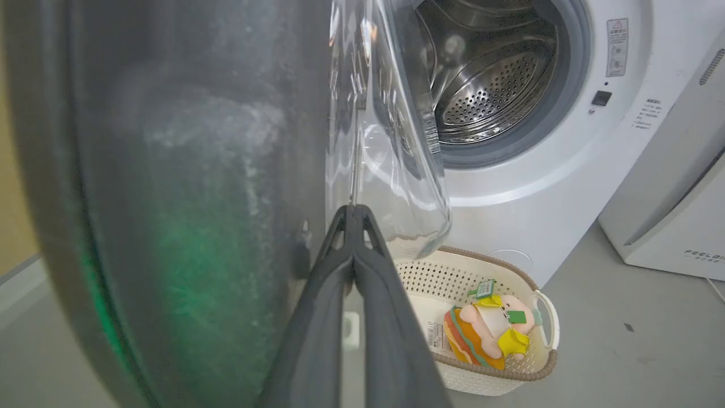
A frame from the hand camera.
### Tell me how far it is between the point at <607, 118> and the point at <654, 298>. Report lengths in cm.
61.5 cm

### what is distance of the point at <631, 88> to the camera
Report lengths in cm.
39.6 cm

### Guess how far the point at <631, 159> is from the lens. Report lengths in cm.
44.3 cm

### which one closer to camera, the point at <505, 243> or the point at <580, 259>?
the point at <505, 243>

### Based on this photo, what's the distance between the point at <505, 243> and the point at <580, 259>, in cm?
39.8 cm

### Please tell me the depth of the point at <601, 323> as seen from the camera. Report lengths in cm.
63.5 cm

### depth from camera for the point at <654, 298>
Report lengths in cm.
69.2 cm

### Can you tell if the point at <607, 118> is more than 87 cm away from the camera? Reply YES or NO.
NO

